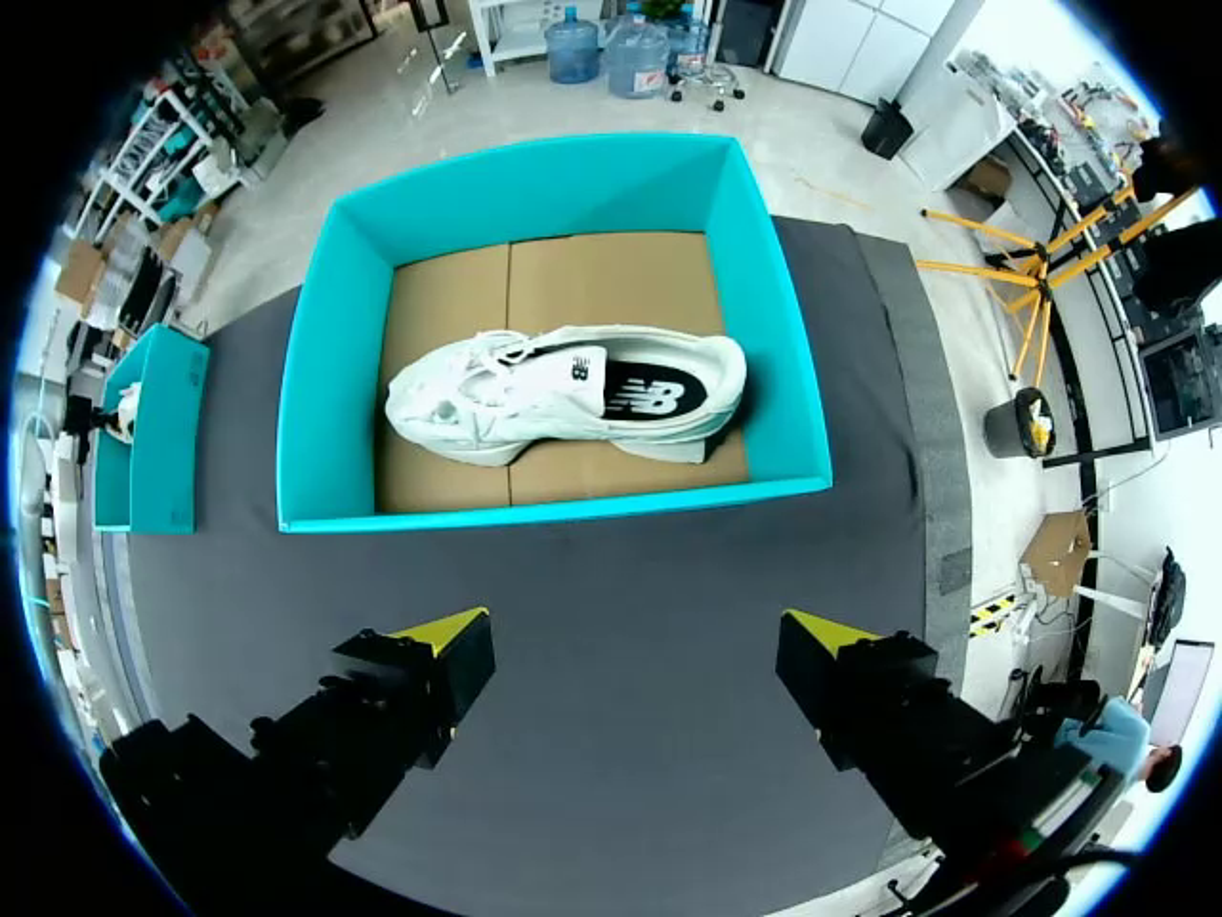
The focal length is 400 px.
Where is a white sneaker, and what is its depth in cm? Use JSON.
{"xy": [652, 390], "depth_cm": 30.4}
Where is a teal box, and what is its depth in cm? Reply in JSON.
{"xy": [617, 182], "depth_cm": 29.6}
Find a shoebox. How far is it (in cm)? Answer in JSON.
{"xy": [625, 228], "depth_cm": 36.7}
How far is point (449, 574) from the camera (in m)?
0.33
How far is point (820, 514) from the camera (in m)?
0.36
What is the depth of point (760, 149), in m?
1.31
